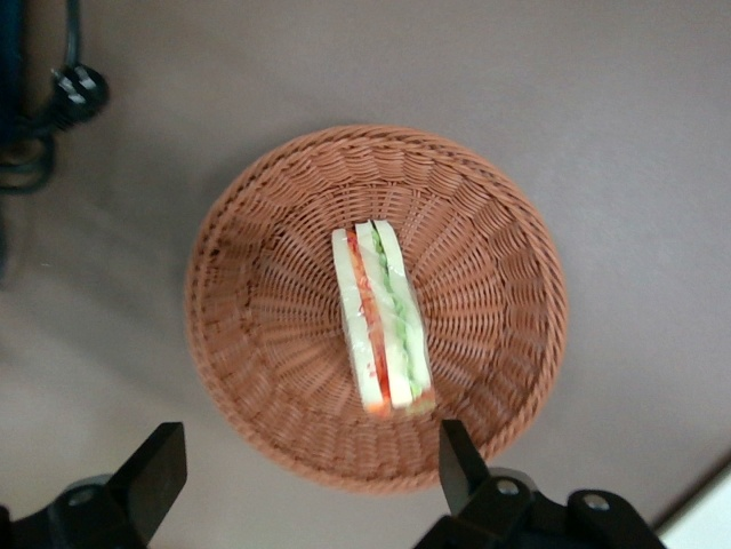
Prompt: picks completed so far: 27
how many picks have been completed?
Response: 27 picks have been completed so far.

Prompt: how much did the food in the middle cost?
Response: can't tell from the photo

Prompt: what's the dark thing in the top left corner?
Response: a black cable and plug

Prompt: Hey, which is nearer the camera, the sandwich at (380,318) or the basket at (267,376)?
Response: the sandwich

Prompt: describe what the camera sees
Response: A sandwich with red and green fillings lies in a round woven basket on a plain grey surface, with black gripper fingers at the bottom and a dark cable at the top left.

